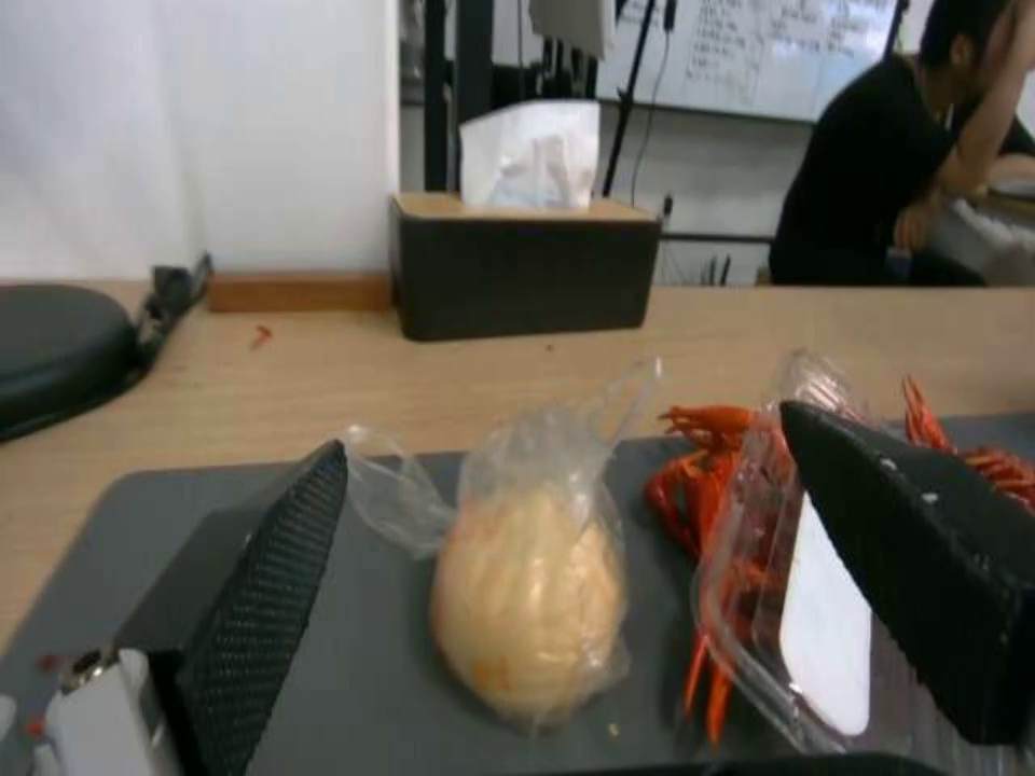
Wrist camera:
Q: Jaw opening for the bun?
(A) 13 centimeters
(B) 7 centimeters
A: (B) 7 centimeters
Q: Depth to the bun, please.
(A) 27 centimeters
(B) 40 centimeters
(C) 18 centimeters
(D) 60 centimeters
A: (C) 18 centimeters
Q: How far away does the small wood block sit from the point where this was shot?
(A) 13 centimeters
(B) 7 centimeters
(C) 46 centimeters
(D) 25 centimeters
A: (C) 46 centimeters
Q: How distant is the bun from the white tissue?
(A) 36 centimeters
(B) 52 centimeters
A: (A) 36 centimeters
